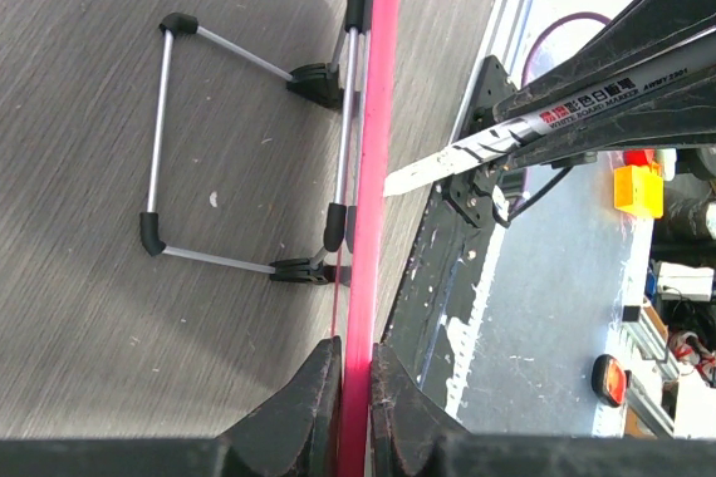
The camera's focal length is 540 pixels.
Q1. What advance is still needed to bring the fingertips level with the marker at pixel (x=710, y=50)? Give it in centimetres. Round it.
A1. 7

Q2. Please say if the marker at pixel (x=710, y=50) is on the left or right of the tool.
A2. right

